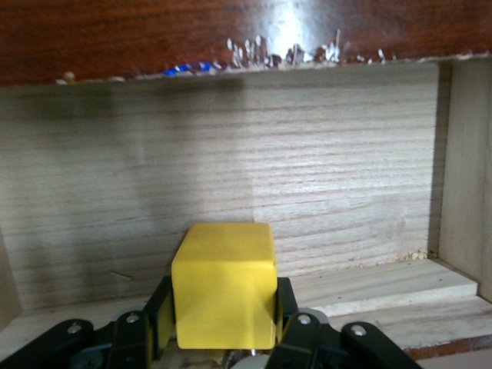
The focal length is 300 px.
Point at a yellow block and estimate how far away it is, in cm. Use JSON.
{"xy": [224, 265], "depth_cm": 13.7}
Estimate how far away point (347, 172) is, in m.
0.207
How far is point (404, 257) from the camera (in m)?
0.226
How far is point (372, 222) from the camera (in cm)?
21.7
